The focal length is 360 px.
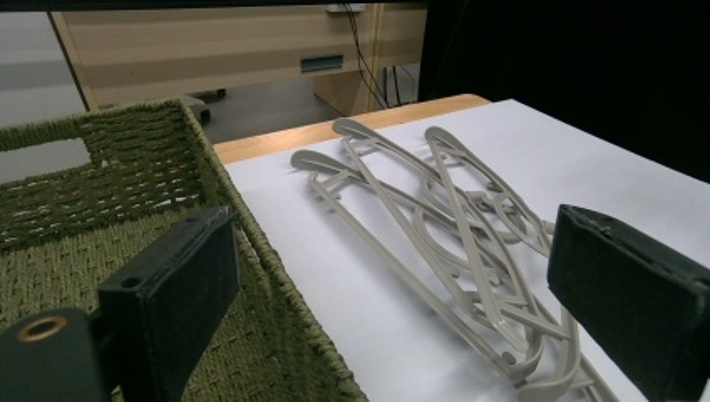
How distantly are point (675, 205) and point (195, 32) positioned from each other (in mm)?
1423

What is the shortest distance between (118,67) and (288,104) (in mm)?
1006

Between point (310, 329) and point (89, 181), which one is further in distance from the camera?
point (89, 181)

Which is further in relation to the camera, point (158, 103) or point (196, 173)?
point (196, 173)

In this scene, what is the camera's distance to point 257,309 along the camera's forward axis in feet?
0.860

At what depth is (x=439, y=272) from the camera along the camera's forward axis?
32.0 centimetres

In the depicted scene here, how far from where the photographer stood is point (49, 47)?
3.582 feet

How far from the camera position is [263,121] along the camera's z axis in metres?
1.939

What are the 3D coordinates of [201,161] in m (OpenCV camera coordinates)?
(-0.130, -0.033, 0.306)

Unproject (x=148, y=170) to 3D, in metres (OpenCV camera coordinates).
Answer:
(-0.202, -0.030, 0.352)

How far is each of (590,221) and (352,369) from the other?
222mm

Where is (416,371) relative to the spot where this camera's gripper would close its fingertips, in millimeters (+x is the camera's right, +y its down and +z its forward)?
(35, 117, 151)

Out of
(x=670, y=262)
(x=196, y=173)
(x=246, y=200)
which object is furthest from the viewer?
(x=246, y=200)

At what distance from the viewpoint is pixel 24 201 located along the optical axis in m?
0.309

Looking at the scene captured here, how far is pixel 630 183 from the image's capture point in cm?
49.9

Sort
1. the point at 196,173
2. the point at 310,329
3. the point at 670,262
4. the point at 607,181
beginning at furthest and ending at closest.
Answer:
the point at 607,181, the point at 196,173, the point at 310,329, the point at 670,262

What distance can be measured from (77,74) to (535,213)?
1.412 metres

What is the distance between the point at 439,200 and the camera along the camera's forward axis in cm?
43.5

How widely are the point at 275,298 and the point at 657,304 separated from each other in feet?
0.513

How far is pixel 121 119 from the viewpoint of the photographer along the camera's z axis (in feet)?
1.044

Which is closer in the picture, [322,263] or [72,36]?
[322,263]

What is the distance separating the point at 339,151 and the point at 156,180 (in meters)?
0.236

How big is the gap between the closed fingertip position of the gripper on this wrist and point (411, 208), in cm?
30.9

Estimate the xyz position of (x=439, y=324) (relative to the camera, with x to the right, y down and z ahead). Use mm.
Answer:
(69, 101, 298)

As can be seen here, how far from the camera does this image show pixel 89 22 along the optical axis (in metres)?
1.116

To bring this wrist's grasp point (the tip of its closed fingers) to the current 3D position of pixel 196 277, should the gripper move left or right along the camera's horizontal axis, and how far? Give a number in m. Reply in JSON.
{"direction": "left", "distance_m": 0.042}

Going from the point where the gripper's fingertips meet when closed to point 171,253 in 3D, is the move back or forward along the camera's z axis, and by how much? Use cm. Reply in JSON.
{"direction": "back", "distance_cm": 4.5}
